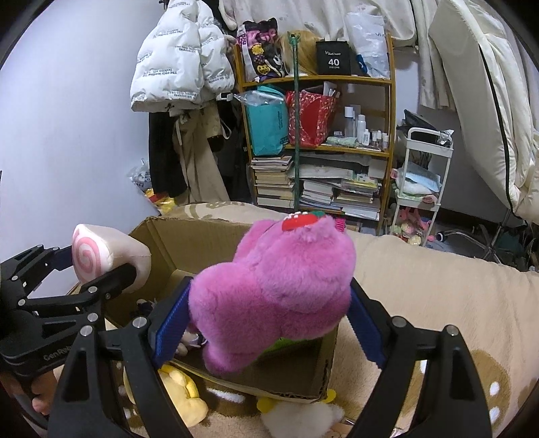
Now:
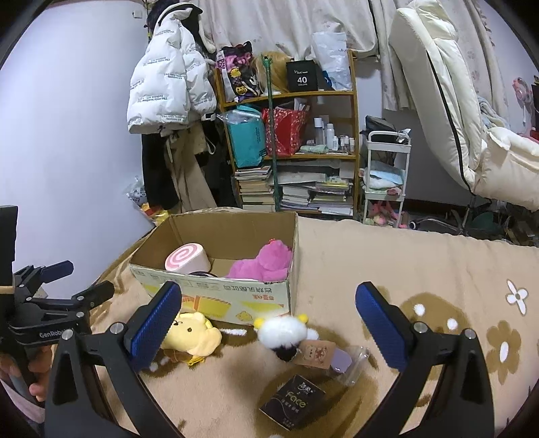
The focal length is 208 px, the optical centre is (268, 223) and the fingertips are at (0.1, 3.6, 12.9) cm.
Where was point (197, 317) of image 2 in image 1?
[175, 378]
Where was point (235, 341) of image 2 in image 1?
[229, 410]
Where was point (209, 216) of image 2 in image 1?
[200, 225]
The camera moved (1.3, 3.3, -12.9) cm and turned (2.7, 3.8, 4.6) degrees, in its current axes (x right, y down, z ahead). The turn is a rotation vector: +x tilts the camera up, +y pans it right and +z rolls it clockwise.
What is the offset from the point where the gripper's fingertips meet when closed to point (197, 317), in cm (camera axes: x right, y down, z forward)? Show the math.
In image 1: (175, 378)
Lens distortion: too large to triangulate
Depth by eye: about 26.2 cm
Right of the camera: about -10.1 cm
Down from the camera: about 13.4 cm
Offset = (right, down, depth) - fingertips = (-10.1, 13.4, 26.2) - (0.1, 3.6, 12.9) = (-10.2, 9.8, 13.3) cm
Between the fingers? no
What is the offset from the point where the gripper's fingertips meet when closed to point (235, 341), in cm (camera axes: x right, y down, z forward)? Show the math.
In image 1: (229, 410)
Lens distortion: too large to triangulate
Depth by eye: about 26.8 cm
Right of the camera: about -4.8 cm
Down from the camera: about 17.2 cm
Offset = (right, down, depth) - fingertips = (-4.8, 17.2, 26.8) - (0.1, 3.6, 12.9) = (-4.9, 13.6, 13.9) cm
Between the fingers? no
